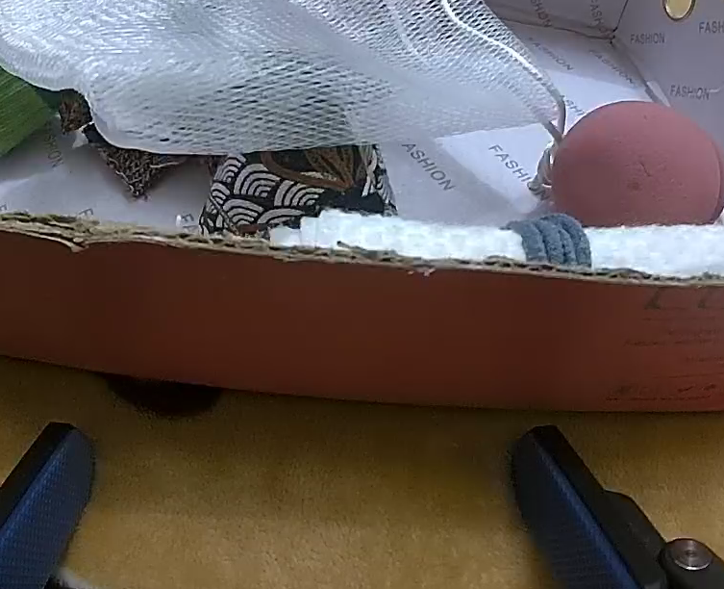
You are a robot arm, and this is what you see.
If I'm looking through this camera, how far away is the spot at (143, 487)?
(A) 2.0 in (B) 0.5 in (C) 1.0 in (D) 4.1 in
(D)
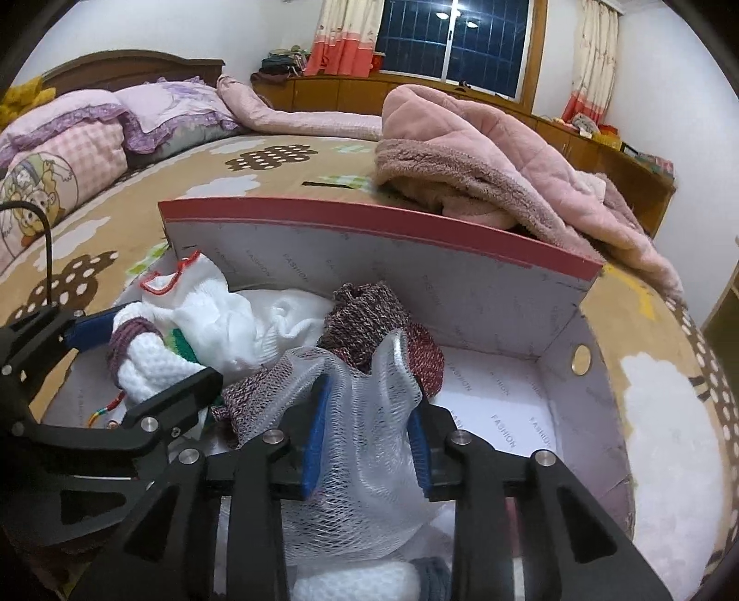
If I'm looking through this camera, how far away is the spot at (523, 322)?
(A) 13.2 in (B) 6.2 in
(B)
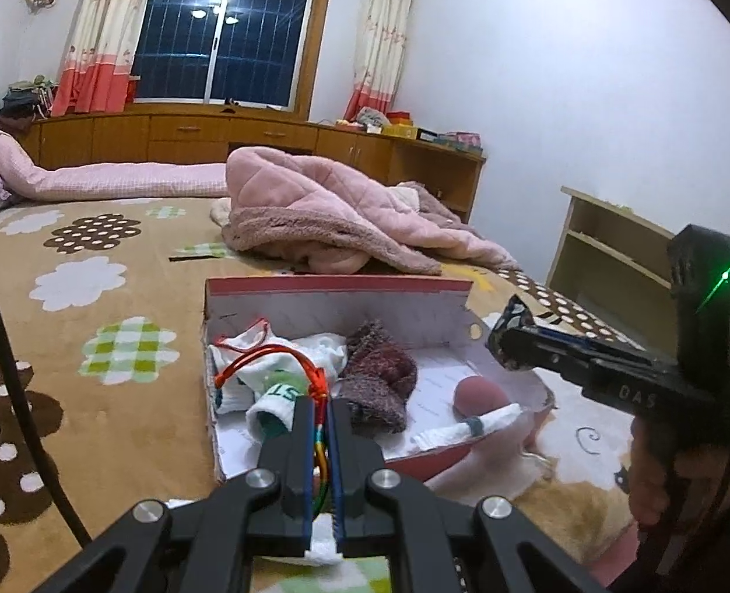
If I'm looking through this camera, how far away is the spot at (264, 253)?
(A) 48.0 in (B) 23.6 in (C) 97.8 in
(B)
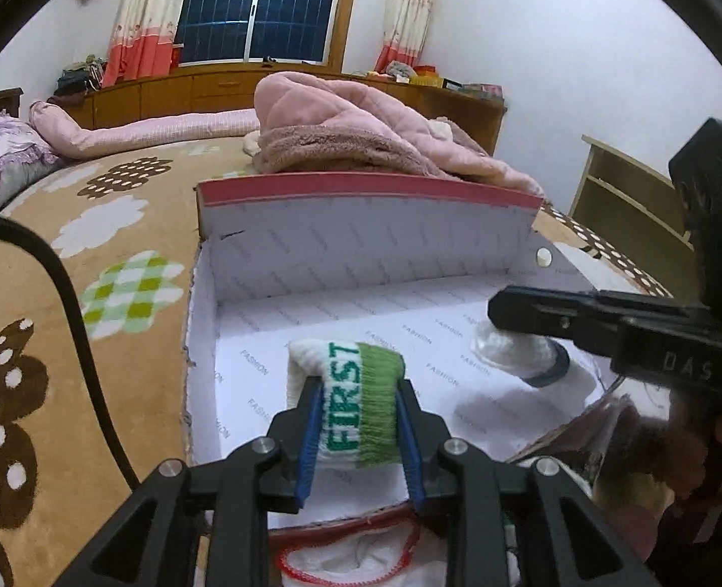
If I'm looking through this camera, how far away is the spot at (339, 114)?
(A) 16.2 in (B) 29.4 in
(A)
